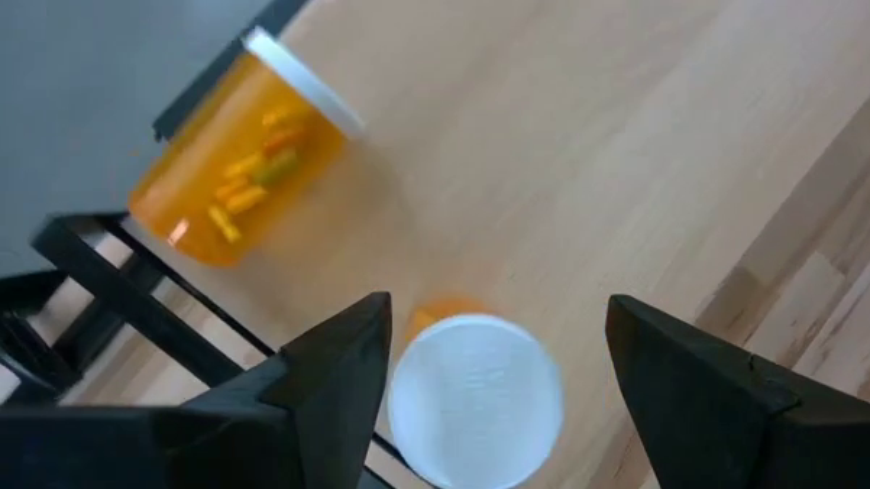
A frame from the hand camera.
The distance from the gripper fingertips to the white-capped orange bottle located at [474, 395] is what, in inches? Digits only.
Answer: 0.8
